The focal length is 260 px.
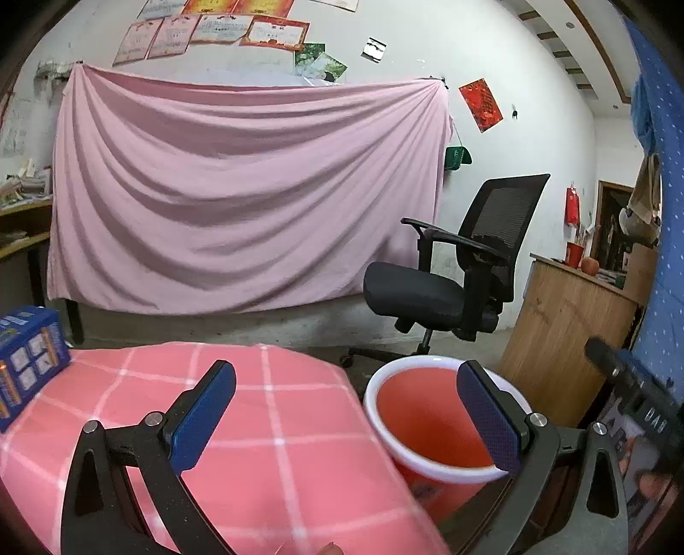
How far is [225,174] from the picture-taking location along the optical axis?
840mm

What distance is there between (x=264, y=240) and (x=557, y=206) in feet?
8.014

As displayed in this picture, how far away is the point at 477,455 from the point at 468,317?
35.6 centimetres

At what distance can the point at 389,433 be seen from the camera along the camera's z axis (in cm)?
26.9

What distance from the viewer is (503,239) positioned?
2.301 ft

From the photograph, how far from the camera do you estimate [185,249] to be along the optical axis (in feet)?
2.814

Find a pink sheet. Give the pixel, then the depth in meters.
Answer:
(240,192), 0.870 meters

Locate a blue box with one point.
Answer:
[28,363]

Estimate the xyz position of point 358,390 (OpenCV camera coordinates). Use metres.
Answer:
(0.064, 0.431, 1.043)

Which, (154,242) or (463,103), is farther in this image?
(463,103)

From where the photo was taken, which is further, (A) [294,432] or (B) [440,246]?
(B) [440,246]

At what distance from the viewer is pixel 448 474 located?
0.211 m

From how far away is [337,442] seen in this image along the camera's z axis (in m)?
0.227

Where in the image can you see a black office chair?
(453,273)

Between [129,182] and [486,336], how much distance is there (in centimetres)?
221.0

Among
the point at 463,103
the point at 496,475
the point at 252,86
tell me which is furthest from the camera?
the point at 463,103

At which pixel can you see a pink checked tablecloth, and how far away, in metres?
(240, 431), 0.219 metres

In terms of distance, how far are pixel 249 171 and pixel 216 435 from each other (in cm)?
91.2

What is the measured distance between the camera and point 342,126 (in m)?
0.942

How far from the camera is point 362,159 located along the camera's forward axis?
1.019 m

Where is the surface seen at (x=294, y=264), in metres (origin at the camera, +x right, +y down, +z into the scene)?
(-0.196, -0.095, 1.035)
